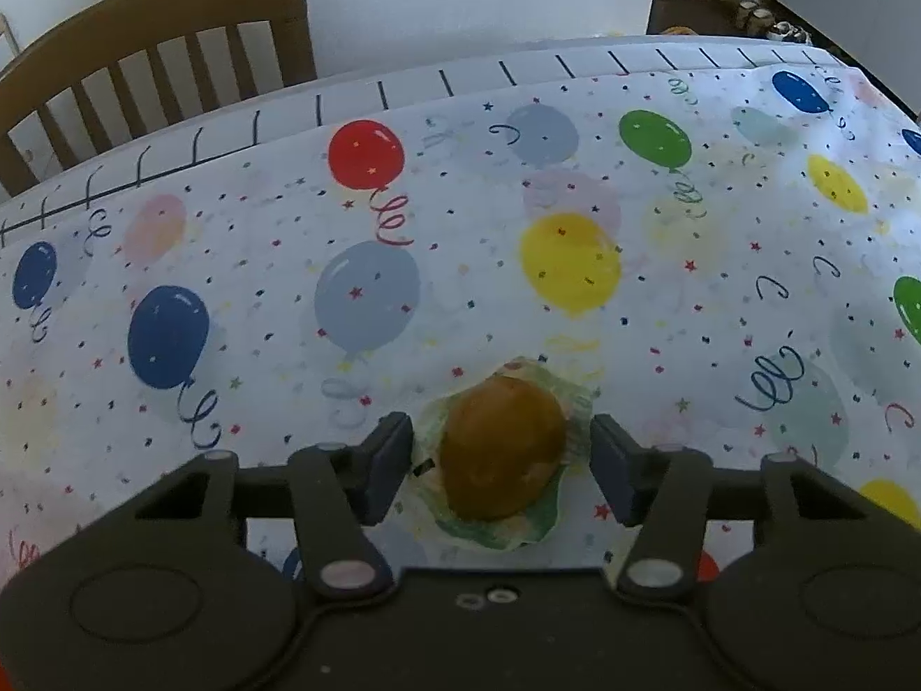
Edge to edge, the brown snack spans 0.035 metres.
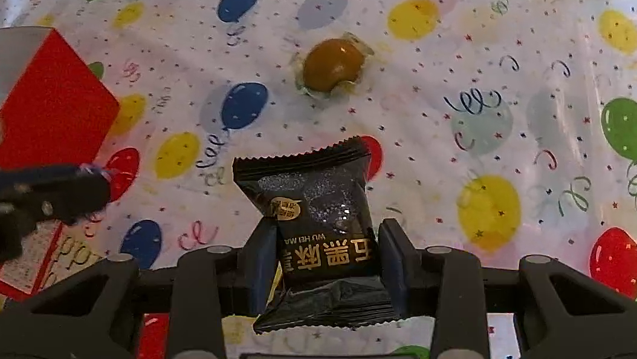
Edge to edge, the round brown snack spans 0.047 metres.
